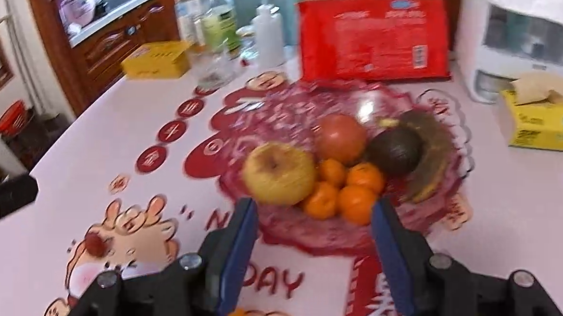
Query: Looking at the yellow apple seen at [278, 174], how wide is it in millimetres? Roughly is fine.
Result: About 75 mm
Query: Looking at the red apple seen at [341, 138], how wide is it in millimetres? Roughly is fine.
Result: About 65 mm
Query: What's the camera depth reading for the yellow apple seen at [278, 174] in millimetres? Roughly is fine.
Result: About 272 mm
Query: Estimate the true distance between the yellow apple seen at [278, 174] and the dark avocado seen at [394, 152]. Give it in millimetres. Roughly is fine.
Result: About 132 mm
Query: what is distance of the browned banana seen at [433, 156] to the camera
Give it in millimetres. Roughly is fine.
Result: About 291 mm
